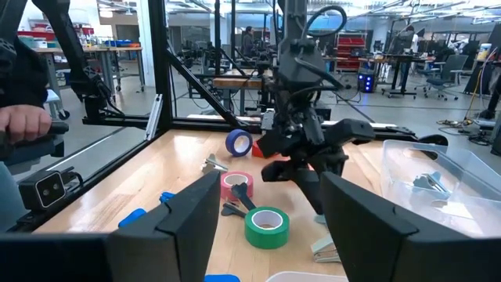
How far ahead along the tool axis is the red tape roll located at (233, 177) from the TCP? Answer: 313 millimeters or so.
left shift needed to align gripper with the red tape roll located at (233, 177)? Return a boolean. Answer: true
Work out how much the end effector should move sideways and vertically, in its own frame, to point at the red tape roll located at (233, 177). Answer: Shift 41 millimeters left and 167 millimeters down.
